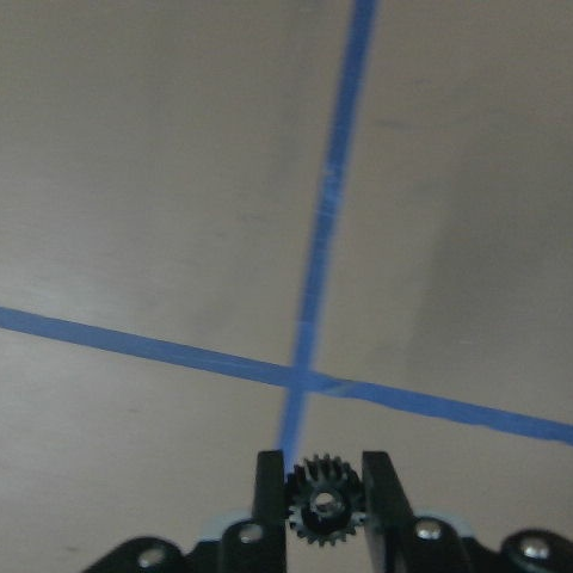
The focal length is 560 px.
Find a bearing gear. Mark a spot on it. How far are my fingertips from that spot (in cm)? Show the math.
Where the fingertips would meet: pixel (322, 486), depth: about 16.0 cm
Bearing gear: pixel (325, 492), depth: about 13.9 cm
Ahead = object depth - fingertip depth = 13.9 - 16.0 = -2.1 cm
Right of the fingertips: about -0.1 cm
Down from the fingertips: about -0.6 cm
Straight-line distance = sqrt(ahead^2 + right^2 + down^2) = sqrt((-2.1)^2 + (-0.1)^2 + (-0.6)^2) = 2.2 cm
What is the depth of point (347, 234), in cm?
24.2
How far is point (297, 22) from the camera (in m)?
0.23
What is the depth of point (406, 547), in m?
0.11
